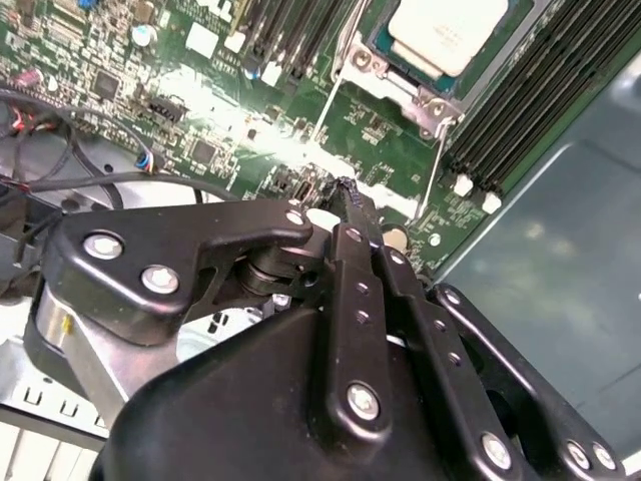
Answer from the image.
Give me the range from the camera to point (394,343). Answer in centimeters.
9.7 centimeters
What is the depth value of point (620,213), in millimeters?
162 millimeters
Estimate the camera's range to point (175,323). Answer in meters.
0.072 meters
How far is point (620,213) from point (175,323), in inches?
7.0 inches
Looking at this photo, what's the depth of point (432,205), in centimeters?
23.8 centimeters
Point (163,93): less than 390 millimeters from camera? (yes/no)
yes
